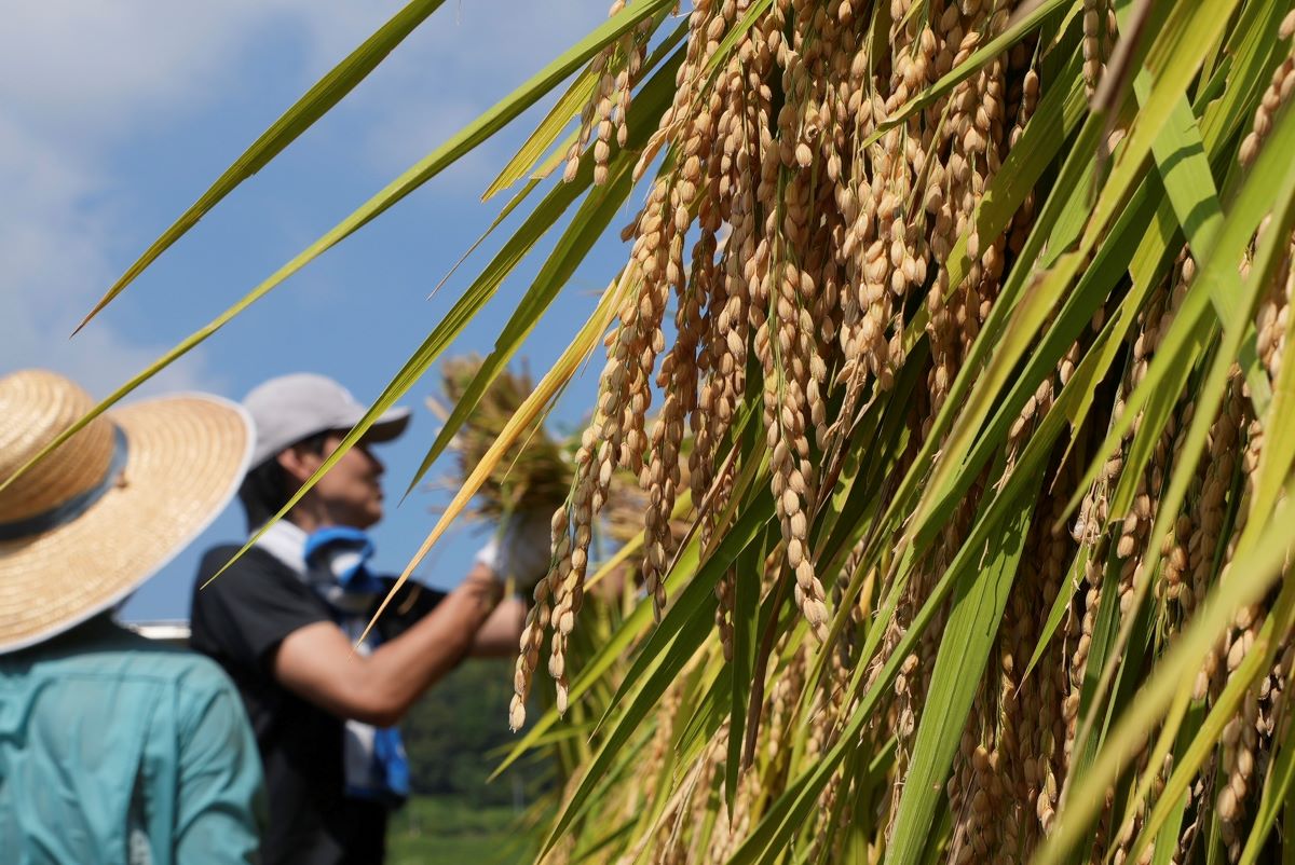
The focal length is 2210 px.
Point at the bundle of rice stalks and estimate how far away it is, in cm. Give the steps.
Location: (522, 460)
Endpoints: (451, 357), (544, 511)
Size in the image = sqrt((544 - 451)^2 + (511 - 357)^2) = 180 px
Actual size ≈ 29.5 cm
Depth = focal length * actual size / size in the image = 2210 * 29.5 / 180 = 362.2 cm
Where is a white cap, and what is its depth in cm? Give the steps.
Location: (310, 413)
Endpoints: (247, 412), (408, 413)
Size in the image = sqrt((408 - 247)^2 + (413 - 412)^2) = 161 px
Actual size ≈ 25.8 cm
Depth = focal length * actual size / size in the image = 2210 * 25.8 / 161 = 354.1 cm
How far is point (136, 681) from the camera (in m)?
2.973
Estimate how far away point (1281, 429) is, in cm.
161.1
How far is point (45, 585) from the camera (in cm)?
304.1
